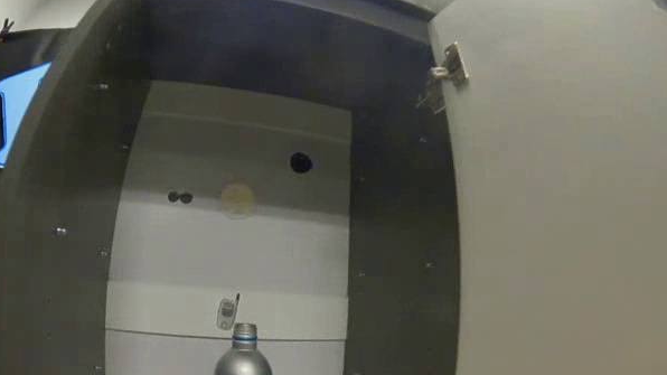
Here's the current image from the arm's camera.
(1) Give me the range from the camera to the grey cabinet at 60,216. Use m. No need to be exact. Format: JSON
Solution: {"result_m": 0.23}
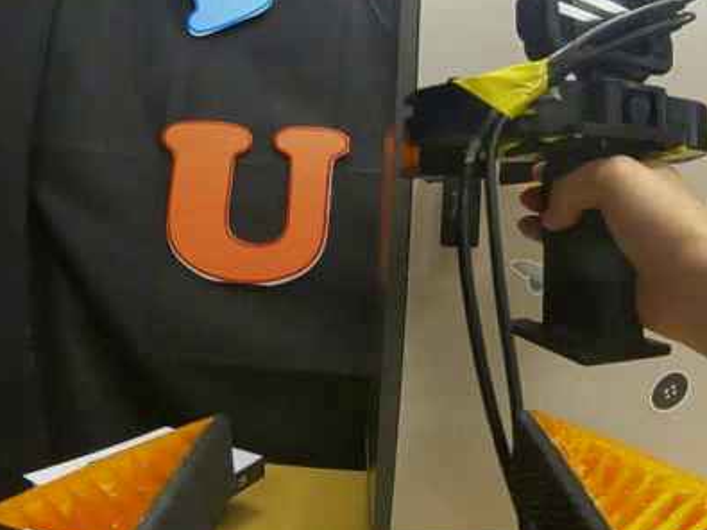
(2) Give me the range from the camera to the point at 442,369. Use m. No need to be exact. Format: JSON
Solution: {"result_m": 0.46}
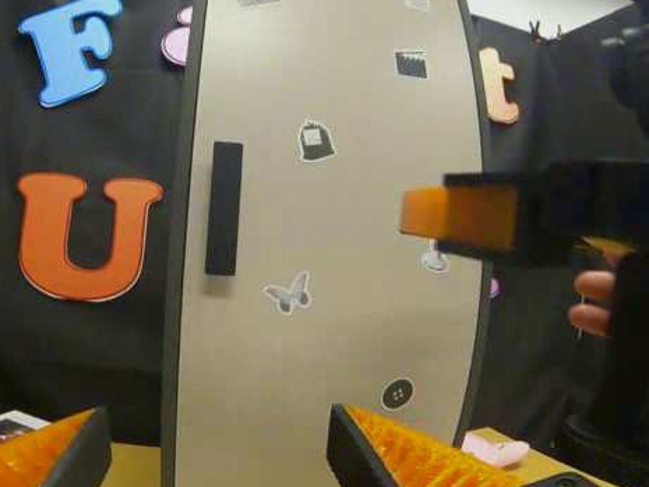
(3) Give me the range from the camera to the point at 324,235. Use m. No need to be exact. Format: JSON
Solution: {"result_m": 0.47}
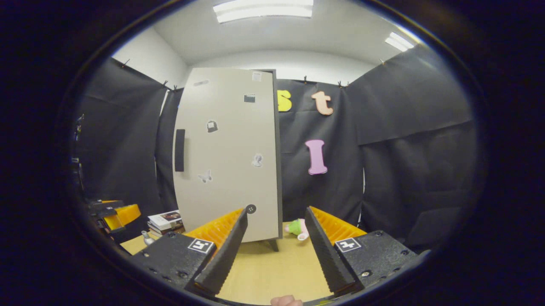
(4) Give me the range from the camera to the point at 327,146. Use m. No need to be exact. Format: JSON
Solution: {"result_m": 1.07}
